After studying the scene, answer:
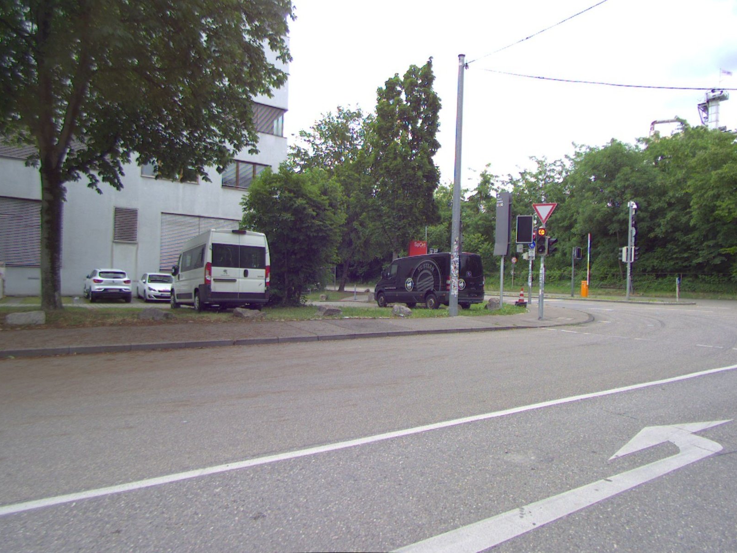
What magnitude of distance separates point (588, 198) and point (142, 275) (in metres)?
35.4

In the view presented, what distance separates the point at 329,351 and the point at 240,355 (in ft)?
5.51

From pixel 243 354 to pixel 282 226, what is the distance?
898 cm

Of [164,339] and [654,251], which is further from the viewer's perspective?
[654,251]

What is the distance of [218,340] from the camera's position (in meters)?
9.34

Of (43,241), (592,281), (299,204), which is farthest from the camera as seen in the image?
(592,281)

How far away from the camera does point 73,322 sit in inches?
395

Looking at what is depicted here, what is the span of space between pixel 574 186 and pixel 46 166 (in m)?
41.5

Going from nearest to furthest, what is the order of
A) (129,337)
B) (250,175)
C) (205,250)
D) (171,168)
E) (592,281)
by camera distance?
(129,337) → (205,250) → (171,168) → (250,175) → (592,281)

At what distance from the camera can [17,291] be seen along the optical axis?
22.9 metres

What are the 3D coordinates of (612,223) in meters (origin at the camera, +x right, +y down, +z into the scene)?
(20.00, -4.16, 38.25)

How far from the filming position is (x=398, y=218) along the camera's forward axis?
26356 mm

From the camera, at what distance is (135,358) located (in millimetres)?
7430

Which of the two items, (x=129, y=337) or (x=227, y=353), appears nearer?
(x=227, y=353)

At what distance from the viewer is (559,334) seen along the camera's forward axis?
12.3 meters

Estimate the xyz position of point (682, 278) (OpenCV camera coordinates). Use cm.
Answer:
(2426, 17, 3628)

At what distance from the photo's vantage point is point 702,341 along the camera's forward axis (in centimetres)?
1103

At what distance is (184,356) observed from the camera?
7.79 m

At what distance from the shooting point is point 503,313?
1696 cm

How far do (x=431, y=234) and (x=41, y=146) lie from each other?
4914 cm

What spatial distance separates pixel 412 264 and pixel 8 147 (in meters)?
21.6

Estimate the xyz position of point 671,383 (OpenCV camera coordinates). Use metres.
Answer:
(4.38, 1.49, 6.76)

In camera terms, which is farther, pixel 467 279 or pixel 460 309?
pixel 467 279
